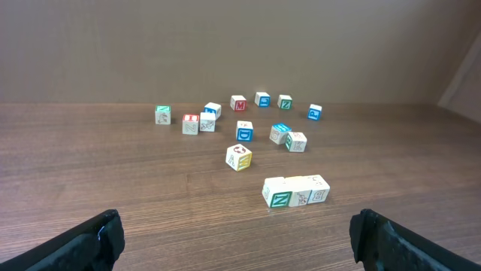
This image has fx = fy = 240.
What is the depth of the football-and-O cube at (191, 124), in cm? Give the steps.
Real size ≈ 3.9 cm
Opposite edges: (191, 114), (191, 134)
Size in the image = 134 - 114 = 20 px
Depth = focal length × real size / size in the image = 240 × 3.9 / 20 = 46.8 cm
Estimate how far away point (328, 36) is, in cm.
65.0
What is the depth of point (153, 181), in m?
0.356
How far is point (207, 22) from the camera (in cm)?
54.3
